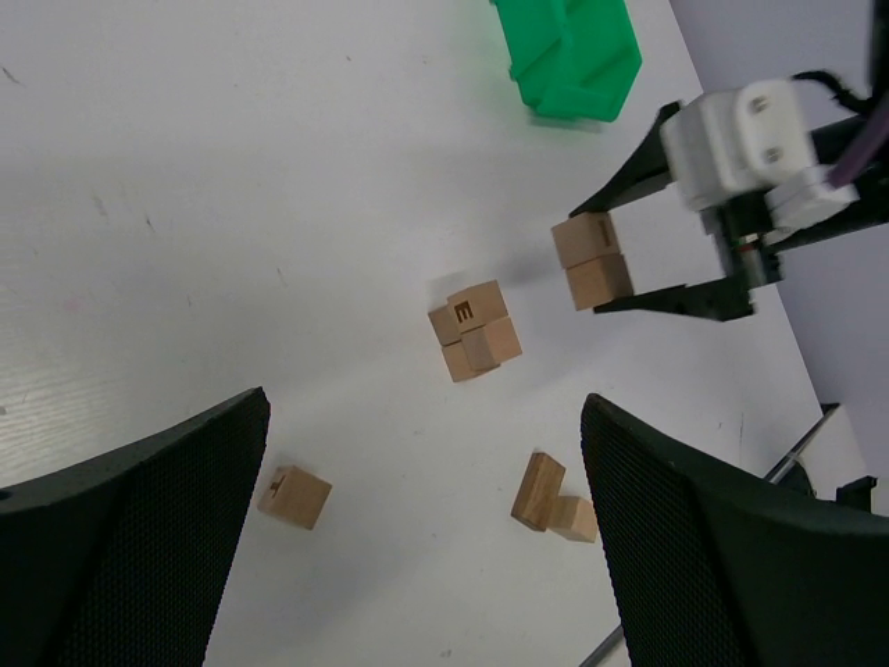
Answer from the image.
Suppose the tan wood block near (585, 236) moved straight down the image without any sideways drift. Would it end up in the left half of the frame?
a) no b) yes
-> a
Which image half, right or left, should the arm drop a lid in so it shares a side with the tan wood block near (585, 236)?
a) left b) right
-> b
